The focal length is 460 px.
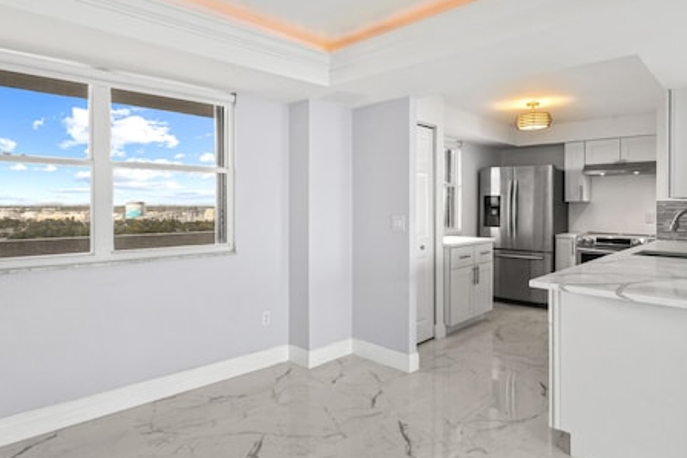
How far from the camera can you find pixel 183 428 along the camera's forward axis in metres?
2.86

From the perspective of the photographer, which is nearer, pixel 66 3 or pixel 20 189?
pixel 66 3

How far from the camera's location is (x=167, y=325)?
3.33 metres

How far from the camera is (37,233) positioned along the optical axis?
280cm

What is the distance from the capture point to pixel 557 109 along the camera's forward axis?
215 inches

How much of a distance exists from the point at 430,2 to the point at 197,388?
10.1 ft

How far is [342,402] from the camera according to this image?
324cm

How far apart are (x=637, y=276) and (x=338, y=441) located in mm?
1910

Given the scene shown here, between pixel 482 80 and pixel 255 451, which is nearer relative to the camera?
pixel 255 451

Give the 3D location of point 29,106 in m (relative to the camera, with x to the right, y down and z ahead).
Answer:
(-1.90, -0.75, 2.75)

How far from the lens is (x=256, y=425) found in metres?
2.89

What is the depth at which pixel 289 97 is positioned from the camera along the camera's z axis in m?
3.74

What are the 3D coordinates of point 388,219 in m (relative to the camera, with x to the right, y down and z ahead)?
(0.38, -0.08, 3.93)

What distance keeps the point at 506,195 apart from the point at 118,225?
504 cm

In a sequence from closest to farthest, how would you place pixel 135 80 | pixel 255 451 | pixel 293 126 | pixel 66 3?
pixel 66 3 < pixel 255 451 < pixel 135 80 < pixel 293 126

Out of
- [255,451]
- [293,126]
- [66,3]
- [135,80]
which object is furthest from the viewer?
[293,126]

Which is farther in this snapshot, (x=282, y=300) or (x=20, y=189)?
(x=282, y=300)

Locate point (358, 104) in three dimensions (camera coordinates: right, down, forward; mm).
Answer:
(124, -1091, 4032)

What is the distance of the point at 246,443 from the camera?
2.67 meters

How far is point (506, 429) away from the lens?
2832mm

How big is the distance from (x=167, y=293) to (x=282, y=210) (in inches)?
46.8

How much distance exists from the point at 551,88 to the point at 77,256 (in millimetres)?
4285

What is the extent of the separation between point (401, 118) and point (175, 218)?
1961 mm
